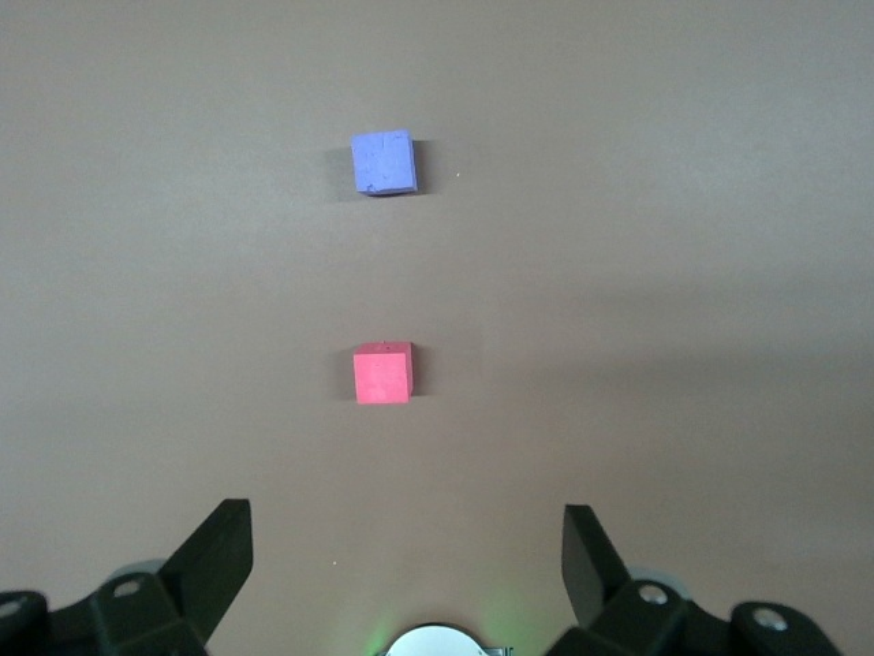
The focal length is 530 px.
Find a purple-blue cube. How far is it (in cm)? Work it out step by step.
Location: (384, 160)
Edge pixels: (380, 133), (387, 193)
Span in pixels = √((387 − 380)² + (193 − 133)²) = 60 px
Physical span ≈ 6.2 cm
Depth = focal length × physical span ÷ span in pixels = 530 × 6.2 ÷ 60 = 54.8 cm
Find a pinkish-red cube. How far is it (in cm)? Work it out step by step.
Location: (384, 362)
Edge pixels: (355, 373), (411, 373)
Span in pixels = 411 − 355 = 56 px
Physical span ≈ 6.4 cm
Depth = focal length × physical span ÷ span in pixels = 530 × 6.4 ÷ 56 = 60.6 cm
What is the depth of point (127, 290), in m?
0.658
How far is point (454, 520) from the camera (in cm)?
70.0
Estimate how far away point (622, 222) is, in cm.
62.0
